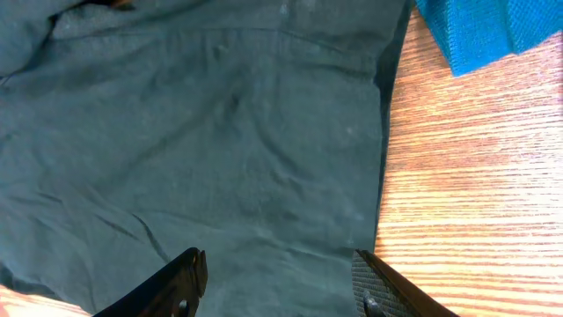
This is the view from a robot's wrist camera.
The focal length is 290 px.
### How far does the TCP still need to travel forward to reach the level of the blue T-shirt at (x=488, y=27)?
4.5 cm along the approach axis.

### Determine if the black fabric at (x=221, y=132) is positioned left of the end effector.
Yes

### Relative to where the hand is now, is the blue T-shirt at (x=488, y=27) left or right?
I'm going with right.

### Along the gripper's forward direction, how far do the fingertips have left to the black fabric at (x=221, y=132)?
About 9.5 cm, forward only.

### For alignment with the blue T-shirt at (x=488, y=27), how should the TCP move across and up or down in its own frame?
Shift 7.8 cm to the right and 7.1 cm up.

